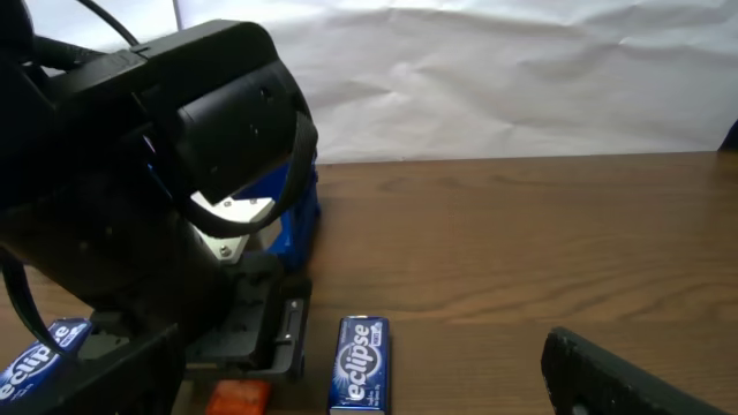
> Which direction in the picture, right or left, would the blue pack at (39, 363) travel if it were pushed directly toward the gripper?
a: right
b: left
a: right
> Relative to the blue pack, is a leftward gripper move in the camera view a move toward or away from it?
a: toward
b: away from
a: toward
